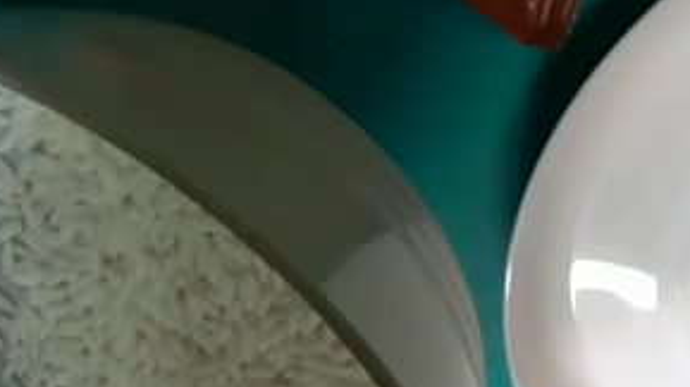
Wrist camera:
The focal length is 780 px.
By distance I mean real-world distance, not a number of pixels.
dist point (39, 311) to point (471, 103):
9.2 centimeters
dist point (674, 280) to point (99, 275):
12.4 centimeters
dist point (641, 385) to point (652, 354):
1.0 centimeters
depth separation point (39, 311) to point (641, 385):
6.0 centimeters
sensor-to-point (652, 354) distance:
18.4 centimeters
